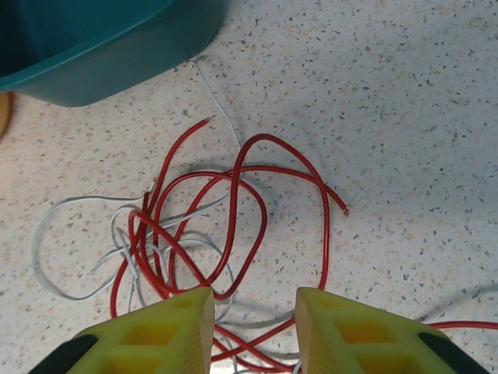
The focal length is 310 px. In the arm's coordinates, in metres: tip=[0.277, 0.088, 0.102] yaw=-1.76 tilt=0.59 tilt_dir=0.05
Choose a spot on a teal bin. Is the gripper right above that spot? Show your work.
Teal bin: pixel (71, 52)
Spot straight below the gripper: (278, 264)
Gap right in the picture ~ -0.088 m
Gap up in the picture ~ 0.103 m
Picture right, in the arm's axes = (cos(yaw), sin(yaw)) = (cos(-1.76), sin(-1.76)) = (-0.188, -0.982)
Picture up, in the arm's axes = (-sin(yaw), cos(yaw)) = (0.982, -0.188)
Move = gap right * picture right + gap up * picture up = -0.088 * (-0.188, -0.982) + 0.103 * (0.982, -0.188) = (0.118, 0.067) m
New position = tip + move = (0.277, 0.088) + (0.118, 0.067) = (0.395, 0.155) m
Length of the move = sqrt(0.118**2 + 0.067**2) = 0.136 m
Lined up (within 0.02 m)? 0.136 >= 0.02, so no
